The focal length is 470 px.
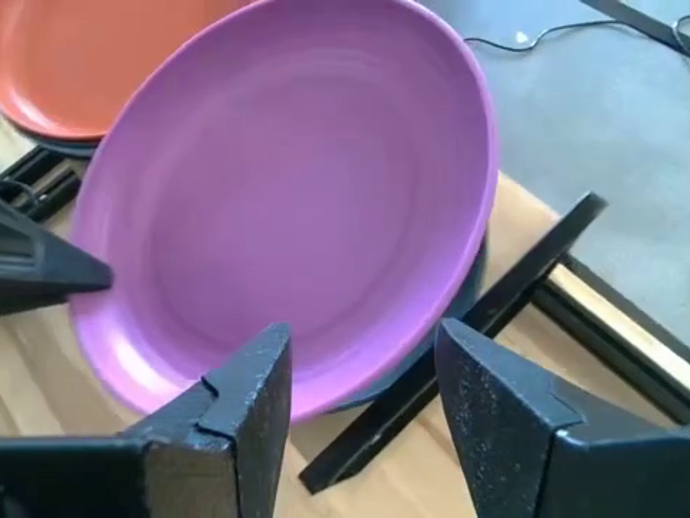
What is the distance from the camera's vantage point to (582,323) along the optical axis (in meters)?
0.38

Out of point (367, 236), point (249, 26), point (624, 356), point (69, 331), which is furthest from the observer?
point (69, 331)

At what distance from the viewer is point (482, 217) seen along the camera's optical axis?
15.2cm

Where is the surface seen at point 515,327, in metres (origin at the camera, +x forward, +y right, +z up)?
(0.398, 0.142, -0.057)

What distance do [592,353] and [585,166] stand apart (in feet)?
3.93

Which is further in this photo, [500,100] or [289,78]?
[500,100]

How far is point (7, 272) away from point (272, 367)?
0.505ft

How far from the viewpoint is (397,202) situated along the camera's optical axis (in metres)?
0.18

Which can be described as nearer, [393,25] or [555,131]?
[393,25]

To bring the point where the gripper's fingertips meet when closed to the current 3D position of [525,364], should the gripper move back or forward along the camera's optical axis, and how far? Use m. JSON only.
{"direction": "back", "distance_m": 0.027}

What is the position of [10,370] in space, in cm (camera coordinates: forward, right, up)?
(42.8, -32.1, -10.7)

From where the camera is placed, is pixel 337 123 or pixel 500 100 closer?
pixel 337 123

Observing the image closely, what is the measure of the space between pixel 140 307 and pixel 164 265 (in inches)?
0.90

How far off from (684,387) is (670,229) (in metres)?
1.16

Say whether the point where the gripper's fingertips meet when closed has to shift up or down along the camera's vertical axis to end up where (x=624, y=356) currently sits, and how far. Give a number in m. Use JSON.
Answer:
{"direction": "down", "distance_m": 0.056}

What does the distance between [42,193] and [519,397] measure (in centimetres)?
55.3

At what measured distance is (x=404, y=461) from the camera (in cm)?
36.8

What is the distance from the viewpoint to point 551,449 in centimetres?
6.3

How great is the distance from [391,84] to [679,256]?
1392 millimetres

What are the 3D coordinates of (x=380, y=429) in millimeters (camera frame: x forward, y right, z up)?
(214, 16, -78)

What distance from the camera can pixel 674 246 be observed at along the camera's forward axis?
1.29m

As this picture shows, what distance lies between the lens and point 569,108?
148.7 centimetres

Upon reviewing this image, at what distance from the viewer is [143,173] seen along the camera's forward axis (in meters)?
0.23

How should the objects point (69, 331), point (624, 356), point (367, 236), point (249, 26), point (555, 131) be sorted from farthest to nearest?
point (555, 131) > point (69, 331) > point (624, 356) > point (249, 26) > point (367, 236)

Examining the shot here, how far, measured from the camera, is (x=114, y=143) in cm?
22.6

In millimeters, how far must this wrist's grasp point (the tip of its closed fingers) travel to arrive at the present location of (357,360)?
54

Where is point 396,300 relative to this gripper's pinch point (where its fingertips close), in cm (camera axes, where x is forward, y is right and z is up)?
(6.0, 1.3, 0.4)
